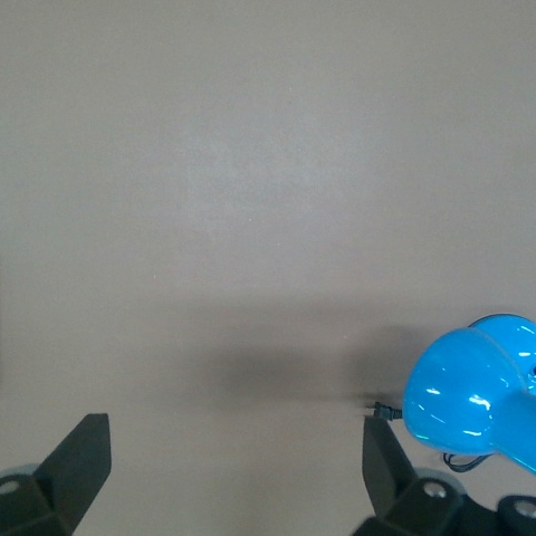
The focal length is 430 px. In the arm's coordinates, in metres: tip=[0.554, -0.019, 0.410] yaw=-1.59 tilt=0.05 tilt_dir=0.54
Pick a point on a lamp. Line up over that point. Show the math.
Lamp: at (474, 402)
Spot straight below the gripper: (267, 292)
Gap right in the image: about 0.172 m
Gap up in the image: about -0.063 m
Image right, in the arm's axes = (cos(yaw), sin(yaw)) = (cos(-1.59), sin(-1.59)) = (-0.019, -1.000)
Image up, in the arm's axes = (-sin(yaw), cos(yaw)) = (1.000, -0.019)
Move = gap right * image right + gap up * image up = 0.172 * (-0.019, -1.000) + (-0.063) * (1.000, -0.019) = (-0.066, -0.171) m
New position = tip + move = (0.554, -0.019) + (-0.066, -0.171) = (0.488, -0.190) m
Length of the move = sqrt((-0.066)^2 + (-0.171)^2) = 0.183 m
Lined up before the move (within 0.02 m)? 0.183 >= 0.02, so no
